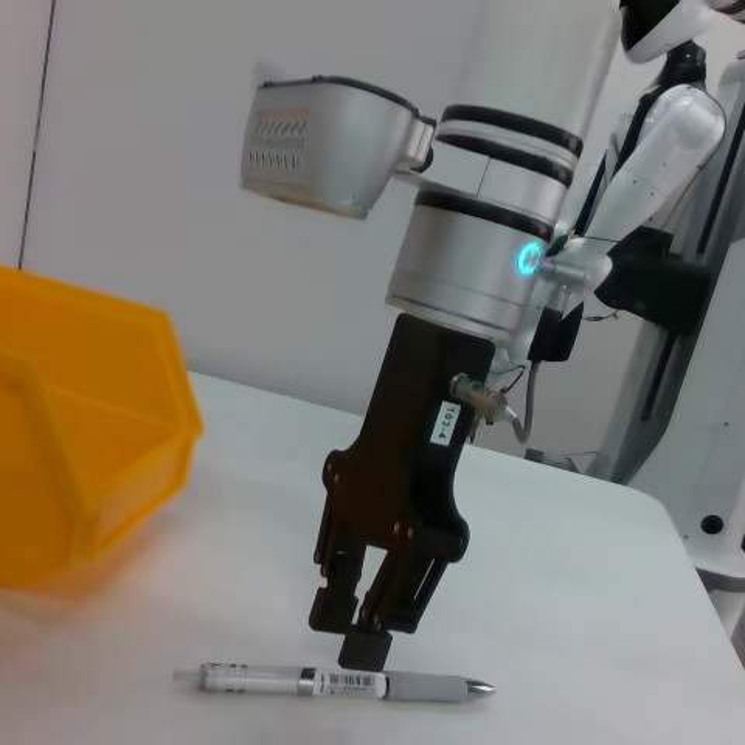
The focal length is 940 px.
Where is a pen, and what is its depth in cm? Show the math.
Pixel: (256, 677)
Edge pixels: (174, 676), (493, 690)
Size in pixels = √((493 - 174)² + (690 - 676)²) = 319 px
Real size ≈ 15.2 cm
Depth = focal length × real size / size in pixels = 940 × 15.2 / 319 = 44.8 cm
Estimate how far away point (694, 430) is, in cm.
192.7
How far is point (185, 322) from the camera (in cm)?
88.2
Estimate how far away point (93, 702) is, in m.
0.385
